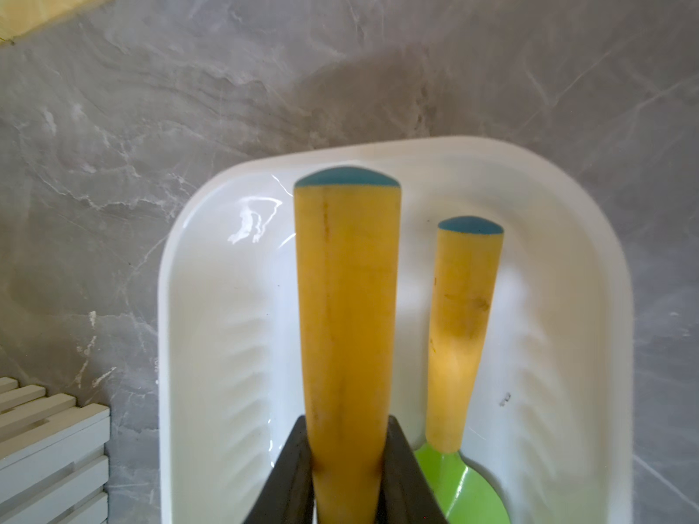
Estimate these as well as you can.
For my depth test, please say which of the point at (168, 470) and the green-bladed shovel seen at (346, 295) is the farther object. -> The point at (168, 470), by depth.
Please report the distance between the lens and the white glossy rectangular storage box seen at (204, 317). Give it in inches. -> 5.4 in from the camera.
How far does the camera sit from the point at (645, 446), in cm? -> I'd say 13.8 cm.
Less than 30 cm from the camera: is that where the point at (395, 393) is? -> Yep
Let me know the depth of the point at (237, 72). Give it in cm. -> Around 18.8 cm.
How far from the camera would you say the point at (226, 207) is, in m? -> That's 0.118 m.
